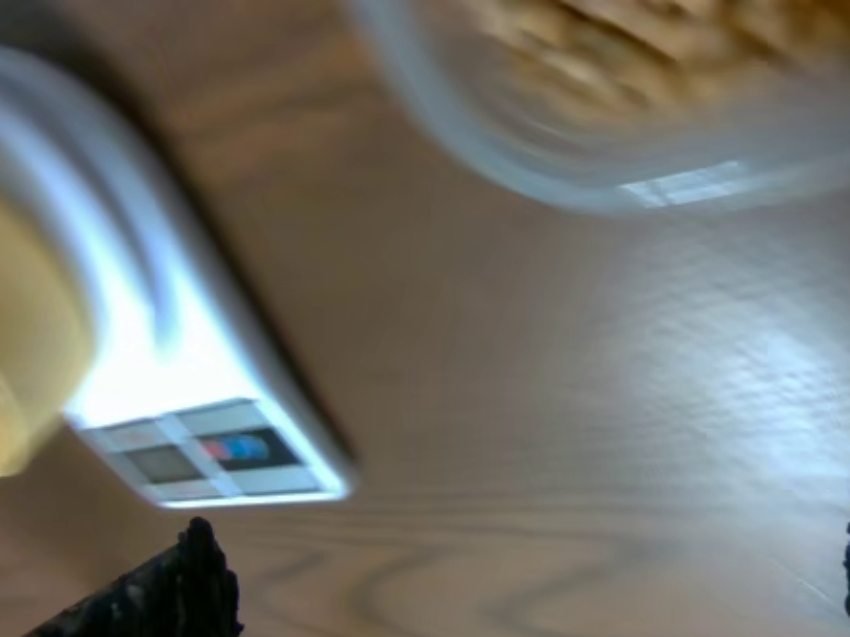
Moving straight along its axis, the tool tip reaches the level of the scale at pixel column 192, row 412 after 16.6 cm.
Moving straight along its axis, the tool tip reaches the level of the yellow scoop at pixel column 0, row 328 after 11.5 cm.
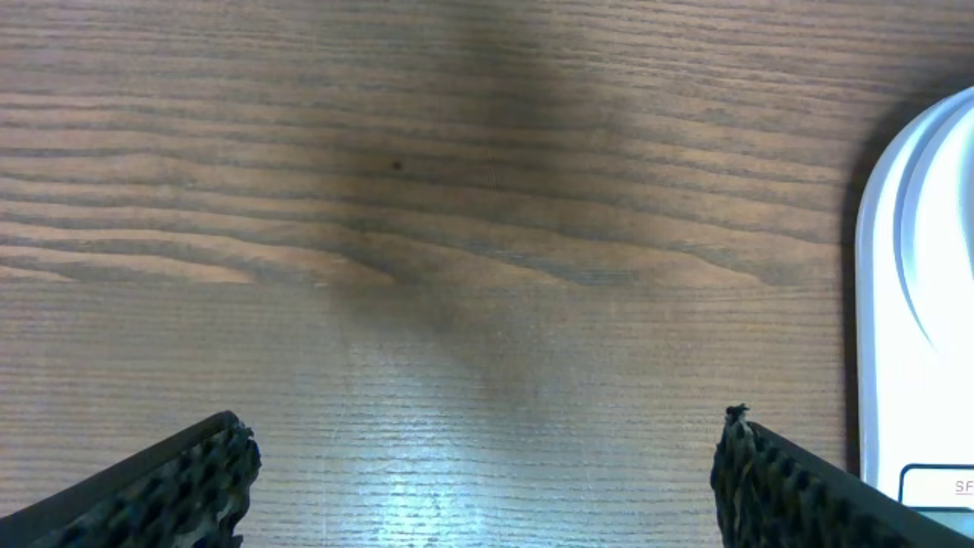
Moving straight along its axis, the tool tip reaches the level of the white digital scale at pixel column 915, row 230 after 11.0 cm.
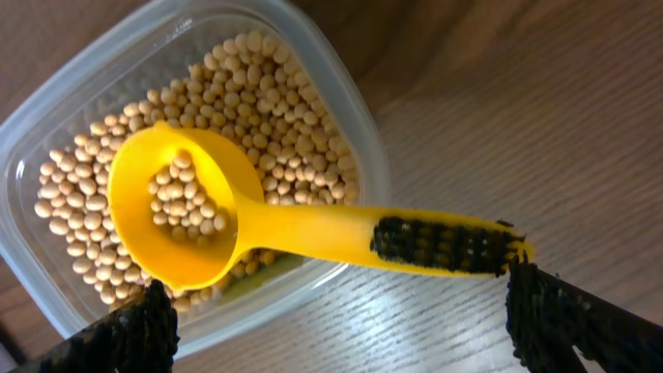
Moving straight along its axis, the tool tip reaches the level of the yellow scoop at pixel column 454, row 248 after 1.9 cm.
